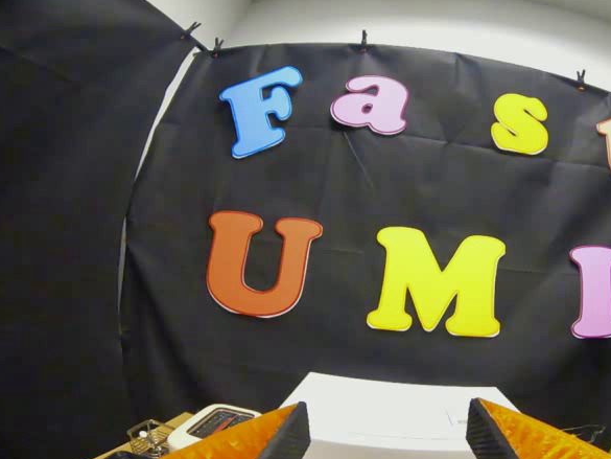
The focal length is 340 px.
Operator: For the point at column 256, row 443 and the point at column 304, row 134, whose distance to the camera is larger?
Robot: The point at column 304, row 134.
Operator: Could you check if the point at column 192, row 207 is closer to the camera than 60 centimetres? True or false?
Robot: False.
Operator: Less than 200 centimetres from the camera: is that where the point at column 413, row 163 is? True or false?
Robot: True.
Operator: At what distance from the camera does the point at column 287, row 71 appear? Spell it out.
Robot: Ninety-six centimetres.
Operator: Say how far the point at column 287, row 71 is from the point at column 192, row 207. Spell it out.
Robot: Fifty-four centimetres.
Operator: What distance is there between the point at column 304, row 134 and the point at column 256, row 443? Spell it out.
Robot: Ninety centimetres.
